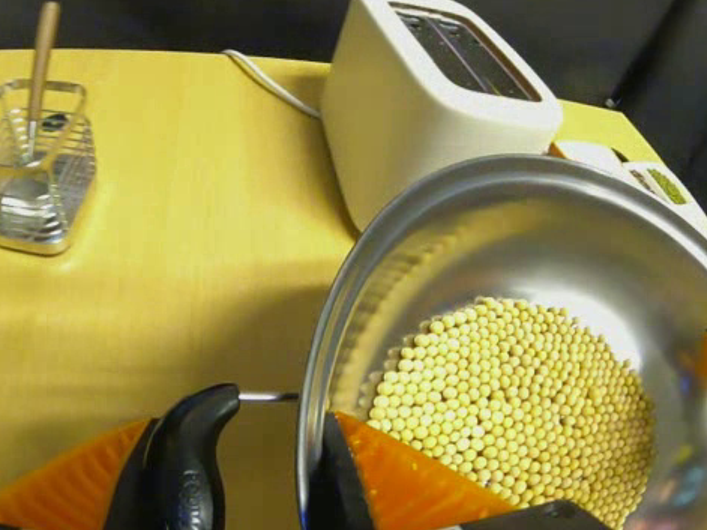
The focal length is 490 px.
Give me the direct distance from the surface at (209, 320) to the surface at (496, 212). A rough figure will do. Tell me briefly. About 204 mm.
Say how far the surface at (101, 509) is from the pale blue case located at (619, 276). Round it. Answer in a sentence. I'd need a view that shows the pale blue case, and this one doesn't.
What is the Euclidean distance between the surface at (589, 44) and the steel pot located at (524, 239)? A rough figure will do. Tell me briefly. 772 mm or so.
